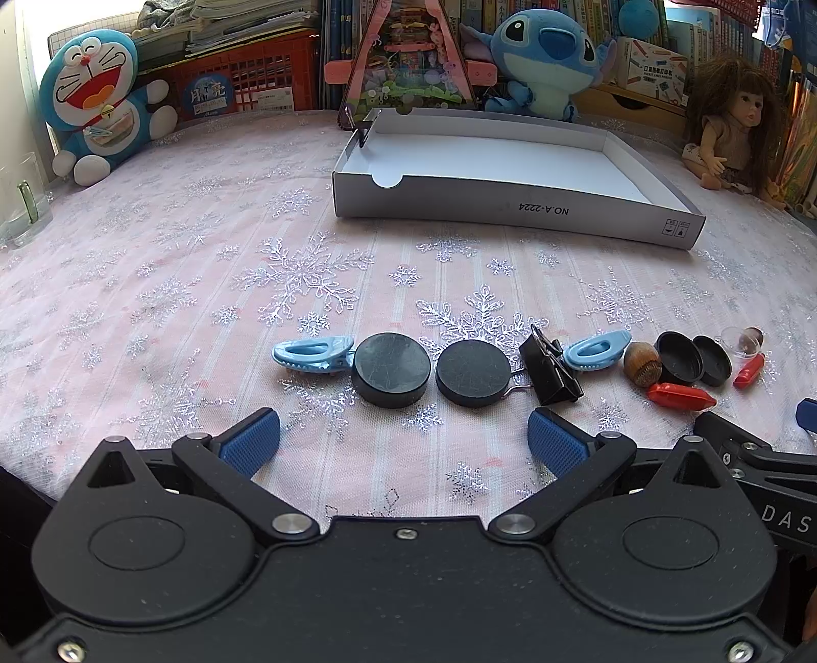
<question>With the gripper opened to 3.1 cm, will the black binder clip at [550, 373] fit between the fingers? Write 1 for yes and 0 for no.</question>
<answer>1</answer>
<question>Checking: how far is the blue clip at [312, 352] from my camera right now, in centimetres? Tell me briefly.</question>
<answer>Roughly 17.1 cm.</answer>
<question>What is the direct line distance between the blue clip at [312, 352] and the black binder clip at [550, 373], in centimetres? Tell me briefly.</question>
<answer>Roughly 10.7 cm in a straight line.</answer>
